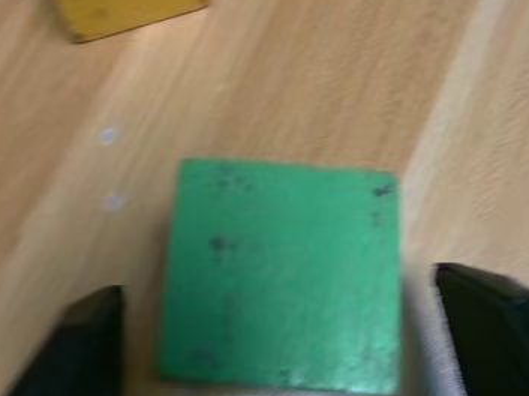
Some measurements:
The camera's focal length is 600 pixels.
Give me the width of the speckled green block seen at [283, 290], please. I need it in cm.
4.0 centimetres
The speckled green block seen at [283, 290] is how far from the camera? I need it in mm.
102 millimetres
